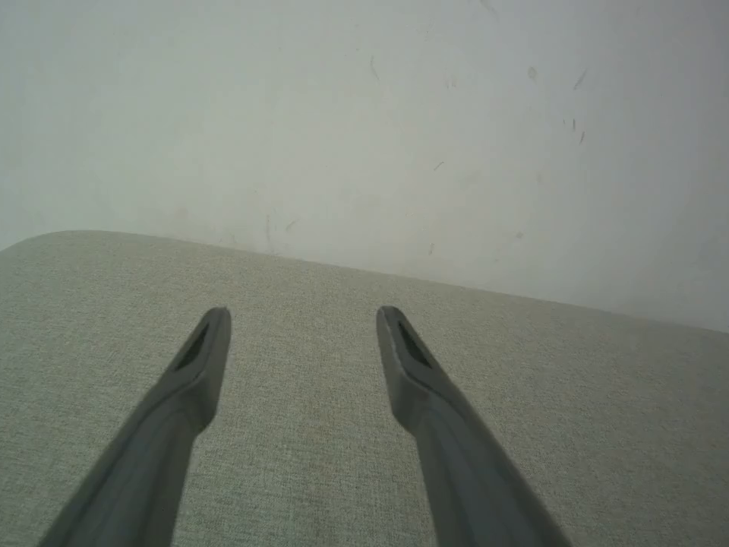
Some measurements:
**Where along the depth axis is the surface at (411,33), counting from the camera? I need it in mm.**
approx. 462 mm

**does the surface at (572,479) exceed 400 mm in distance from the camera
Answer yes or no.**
no

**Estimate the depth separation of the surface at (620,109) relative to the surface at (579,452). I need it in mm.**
approx. 250 mm

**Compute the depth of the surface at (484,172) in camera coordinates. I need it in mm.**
approx. 553 mm

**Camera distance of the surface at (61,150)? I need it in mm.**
approx. 506 mm

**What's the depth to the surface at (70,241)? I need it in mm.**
approx. 402 mm

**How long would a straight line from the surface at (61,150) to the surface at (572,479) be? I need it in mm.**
approx. 715 mm

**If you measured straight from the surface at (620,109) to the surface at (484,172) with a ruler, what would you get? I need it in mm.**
approx. 182 mm

